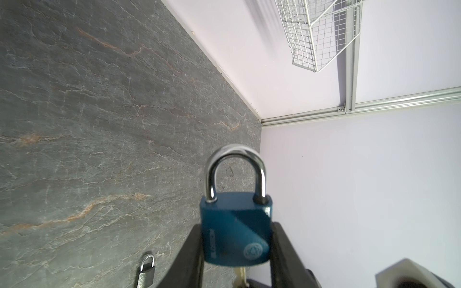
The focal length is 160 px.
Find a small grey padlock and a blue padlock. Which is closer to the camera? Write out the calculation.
Small grey padlock: pixel (146, 272), depth ≈ 30.2 cm
Blue padlock: pixel (237, 216), depth ≈ 7.9 cm
Depths: 7.9 < 30.2
Closer to the camera: blue padlock
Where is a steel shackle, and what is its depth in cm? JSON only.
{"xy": [233, 150], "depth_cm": 7.7}
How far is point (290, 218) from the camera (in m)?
0.693
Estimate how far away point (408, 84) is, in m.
0.548
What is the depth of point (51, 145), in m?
0.221
